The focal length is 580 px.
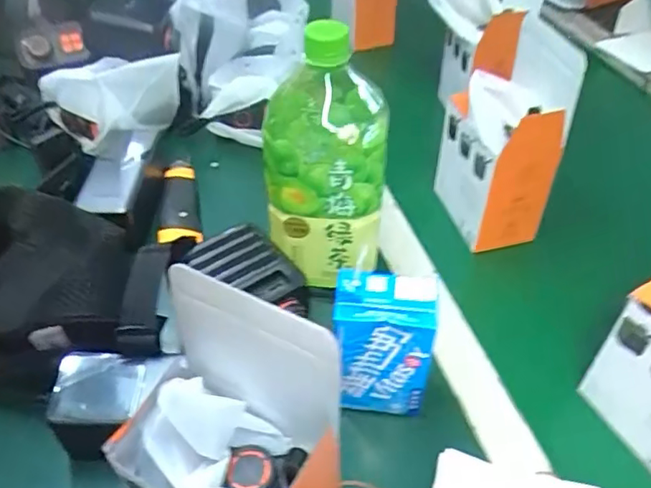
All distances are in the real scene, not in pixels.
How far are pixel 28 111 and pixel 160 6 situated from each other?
182 mm

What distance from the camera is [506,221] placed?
20.66 inches

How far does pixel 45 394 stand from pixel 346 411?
0.695ft

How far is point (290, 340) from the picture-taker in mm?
253

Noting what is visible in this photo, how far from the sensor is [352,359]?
0.377 meters

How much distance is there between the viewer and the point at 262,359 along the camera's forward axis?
273 millimetres

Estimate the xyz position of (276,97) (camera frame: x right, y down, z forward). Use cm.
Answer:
(-3.5, -10.3, 40.7)

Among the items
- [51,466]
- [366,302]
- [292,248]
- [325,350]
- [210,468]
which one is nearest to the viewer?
[325,350]

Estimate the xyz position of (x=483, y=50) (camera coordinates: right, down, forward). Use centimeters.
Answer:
(14.8, -18.1, 54.1)

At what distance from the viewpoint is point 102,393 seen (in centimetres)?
37.4

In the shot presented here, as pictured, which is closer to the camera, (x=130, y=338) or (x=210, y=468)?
(x=210, y=468)

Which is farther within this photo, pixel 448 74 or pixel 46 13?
pixel 448 74

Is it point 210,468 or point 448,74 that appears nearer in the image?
point 210,468

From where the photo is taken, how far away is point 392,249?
57.7cm

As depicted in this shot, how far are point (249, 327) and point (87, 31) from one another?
0.492 meters

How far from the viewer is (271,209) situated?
45.8 centimetres

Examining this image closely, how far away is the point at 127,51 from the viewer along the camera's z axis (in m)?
0.587

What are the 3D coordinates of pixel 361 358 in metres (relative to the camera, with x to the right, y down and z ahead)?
(0.024, 0.075, 0.377)

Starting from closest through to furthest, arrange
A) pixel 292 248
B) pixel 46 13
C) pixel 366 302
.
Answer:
pixel 366 302, pixel 292 248, pixel 46 13

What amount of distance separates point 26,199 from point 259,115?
0.243 m

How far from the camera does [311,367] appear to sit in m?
0.256

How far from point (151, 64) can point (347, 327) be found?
30.7cm

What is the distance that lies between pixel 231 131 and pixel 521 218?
312 millimetres
